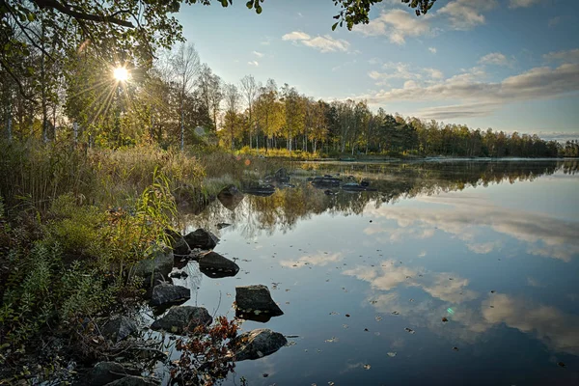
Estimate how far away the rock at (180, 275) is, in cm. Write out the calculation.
Edge pixels: (169, 275), (188, 274)
Physical span ≈ 36.9 cm
Span in the image = √((188 - 169)² + (275 - 274)²) = 19 px
Focal length ≈ 340 px
Distance = focal length × physical span / span in the image = 340 × 36.9 / 19 = 660.3 cm
